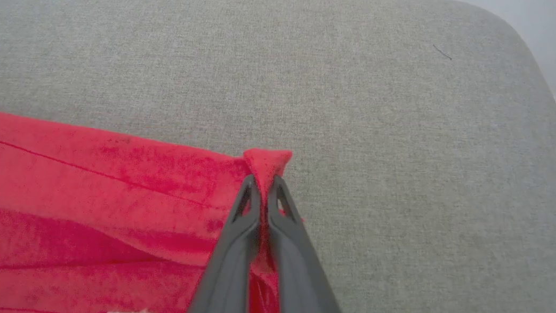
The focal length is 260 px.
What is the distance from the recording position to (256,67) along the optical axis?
0.676ft

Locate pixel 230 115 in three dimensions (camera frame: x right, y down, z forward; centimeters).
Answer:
(-3.5, -2.9, 18.5)

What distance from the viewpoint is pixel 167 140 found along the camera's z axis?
0.17m

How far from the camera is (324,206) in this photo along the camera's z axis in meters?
0.17

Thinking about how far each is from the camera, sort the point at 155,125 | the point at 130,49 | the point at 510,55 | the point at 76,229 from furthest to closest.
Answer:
the point at 510,55, the point at 130,49, the point at 155,125, the point at 76,229

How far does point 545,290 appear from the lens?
164mm

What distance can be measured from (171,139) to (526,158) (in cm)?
26.0

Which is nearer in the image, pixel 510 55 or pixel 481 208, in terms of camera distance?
pixel 481 208

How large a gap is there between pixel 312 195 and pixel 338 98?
7.9 centimetres

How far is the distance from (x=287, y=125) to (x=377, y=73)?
0.09m

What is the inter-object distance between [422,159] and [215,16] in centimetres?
20.8

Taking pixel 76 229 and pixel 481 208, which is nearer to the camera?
pixel 76 229

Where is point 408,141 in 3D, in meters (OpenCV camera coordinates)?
(0.092, -0.011, 0.191)

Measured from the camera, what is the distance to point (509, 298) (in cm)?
16.0

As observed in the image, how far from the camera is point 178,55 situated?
20.6 cm

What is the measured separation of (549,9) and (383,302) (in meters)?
0.50

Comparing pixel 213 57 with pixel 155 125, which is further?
pixel 213 57

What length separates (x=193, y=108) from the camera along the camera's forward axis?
0.18 meters

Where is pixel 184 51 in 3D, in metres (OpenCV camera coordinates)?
(-0.077, -0.086, 0.208)

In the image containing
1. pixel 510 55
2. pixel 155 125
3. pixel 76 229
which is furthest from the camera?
pixel 510 55

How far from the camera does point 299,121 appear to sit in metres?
0.19

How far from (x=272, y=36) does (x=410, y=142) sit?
14.0 centimetres

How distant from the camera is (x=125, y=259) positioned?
0.15m
